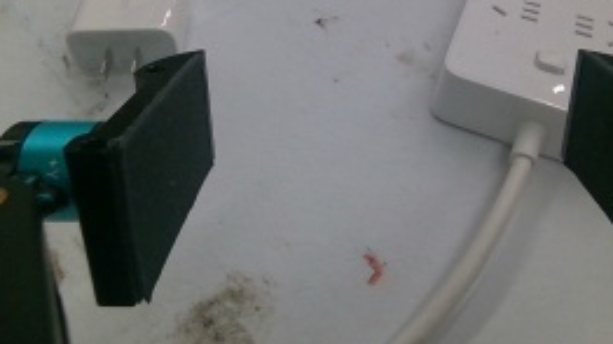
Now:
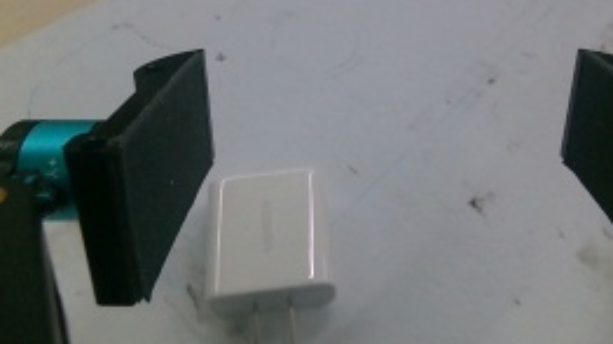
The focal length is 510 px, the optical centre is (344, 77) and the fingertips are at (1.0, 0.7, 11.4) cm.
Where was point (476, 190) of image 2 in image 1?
[323, 14]
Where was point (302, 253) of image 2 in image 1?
[152, 13]
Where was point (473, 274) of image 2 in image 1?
[304, 63]
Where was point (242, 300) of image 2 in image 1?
[97, 46]
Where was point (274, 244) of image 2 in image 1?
[131, 7]
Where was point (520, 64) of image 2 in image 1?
out of view
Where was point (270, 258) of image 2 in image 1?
[125, 14]
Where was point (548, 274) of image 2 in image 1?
[368, 66]
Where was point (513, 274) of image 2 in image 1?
[339, 64]
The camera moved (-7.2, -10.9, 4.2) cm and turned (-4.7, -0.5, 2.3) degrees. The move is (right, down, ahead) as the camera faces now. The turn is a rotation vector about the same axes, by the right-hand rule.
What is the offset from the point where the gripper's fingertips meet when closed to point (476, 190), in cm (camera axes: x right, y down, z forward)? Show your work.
Same point in image 1: (323, 14)
Lens distortion: small
With the camera's turn undone = (323, 14) rotated by (4.7, 0.5, -2.3) degrees = (324, -28)
Parallax in y = -28 − 190 = -218 px
Pixels from centre = -28 − 77 = -105 px
Depth = (focal length × move down − pixels from centre × move ahead) / parallax = (510 × (-10.9) − (-105) × 4.2) / (-218) = (-5559 − (-441)) / (-218) = -5118 / (-218) = 23.5 cm
Right of the camera = (x − centre x) × depth / focal length = (476 − 344) × 23.5 / 510 = 6.1 cm
Down from the camera = (y − centre y) × depth / focal length = (190 − 77) × 23.5 / 510 = 5.2 cm
Offset = (right, down, depth) − fingertips = (6.1, 5.2, 23.5) − (1.0, 0.7, 11.4) = (5.1, 4.5, 12.1) cm
Is that point where the fingertips would close? no
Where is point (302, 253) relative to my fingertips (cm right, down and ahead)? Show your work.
Same point in image 1: (152, 13)
Lens distortion: small
With the camera's turn undone = (152, 13) rotated by (4.7, 0.5, -2.3) degrees = (151, -22)
Parallax in y = -22 − 253 = -275 px
Pixels from centre = -22 − 77 = -99 px
Depth = (focal length × move down − pixels from centre × move ahead) / parallax = (510 × (-10.9) − (-99) × 4.2) / (-275) = (-5559 − (-415.8)) / (-275) = -5143.2 / (-275) = 18.7 cm
Right of the camera = (x − centre x) × depth / focal length = (302 − 344) × 18.7 / 510 = -1.5 cm
Down from the camera = (y − centre y) × depth / focal length = (253 − 77) × 18.7 / 510 = 6.5 cm
Offset = (right, down, depth) − fingertips = (-1.5, 6.5, 18.7) − (1.0, 0.7, 11.4) = (-2.5, 5.8, 7.3) cm
Is that point where the fingertips would close? no
